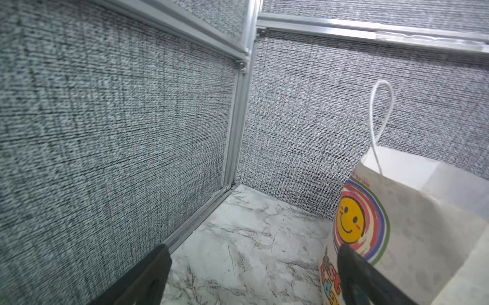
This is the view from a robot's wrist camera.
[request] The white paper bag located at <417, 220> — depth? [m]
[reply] 0.150 m
